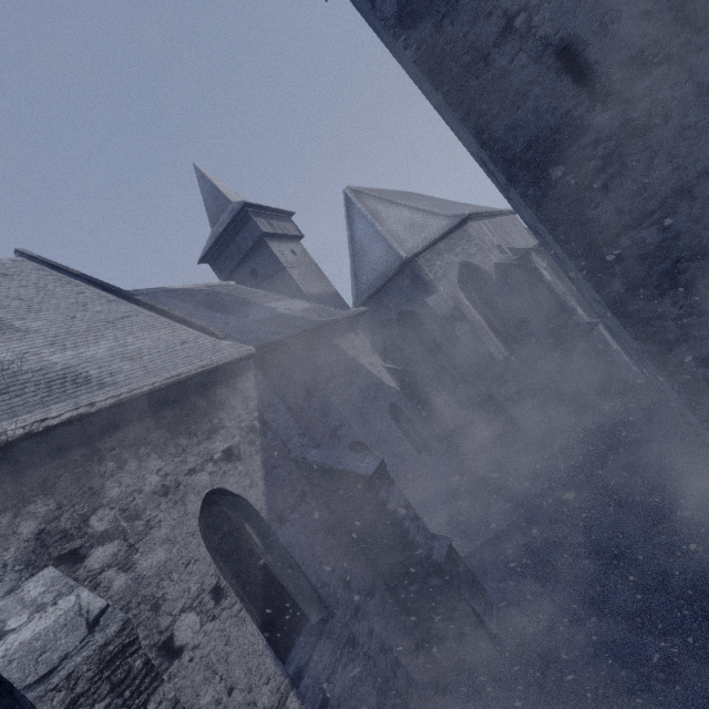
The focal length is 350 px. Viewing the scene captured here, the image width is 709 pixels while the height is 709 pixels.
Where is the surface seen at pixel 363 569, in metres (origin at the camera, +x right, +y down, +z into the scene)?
(0.17, 3.96, 6.52)

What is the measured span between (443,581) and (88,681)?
5092 millimetres

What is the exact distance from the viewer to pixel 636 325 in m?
5.05

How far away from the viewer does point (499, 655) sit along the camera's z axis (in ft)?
19.5

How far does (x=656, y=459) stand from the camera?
24.6 feet

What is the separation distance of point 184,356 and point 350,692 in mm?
5851

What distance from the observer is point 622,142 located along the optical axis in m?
4.68

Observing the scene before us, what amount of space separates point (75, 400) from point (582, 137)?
7545 millimetres

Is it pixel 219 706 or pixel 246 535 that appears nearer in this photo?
pixel 219 706

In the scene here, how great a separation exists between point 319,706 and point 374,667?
1196mm

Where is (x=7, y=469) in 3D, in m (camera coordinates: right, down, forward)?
(-3.80, 1.25, 3.88)

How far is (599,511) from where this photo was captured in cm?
752

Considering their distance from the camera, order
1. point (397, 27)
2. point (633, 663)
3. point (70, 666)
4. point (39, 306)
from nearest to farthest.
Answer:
point (70, 666) < point (633, 663) < point (397, 27) < point (39, 306)

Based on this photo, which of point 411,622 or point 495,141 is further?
point 411,622

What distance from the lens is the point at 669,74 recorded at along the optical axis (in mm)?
4352

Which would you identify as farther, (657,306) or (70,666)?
(657,306)

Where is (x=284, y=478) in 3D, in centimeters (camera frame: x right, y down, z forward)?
(-127, 223, 641)

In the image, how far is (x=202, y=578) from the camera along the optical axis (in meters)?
4.61

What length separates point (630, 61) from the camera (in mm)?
4473

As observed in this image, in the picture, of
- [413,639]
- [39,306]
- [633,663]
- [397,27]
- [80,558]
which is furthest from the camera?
[39,306]

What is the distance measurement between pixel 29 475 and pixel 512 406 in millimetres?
10728

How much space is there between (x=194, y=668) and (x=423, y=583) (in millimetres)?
3797

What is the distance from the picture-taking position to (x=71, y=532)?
396 cm
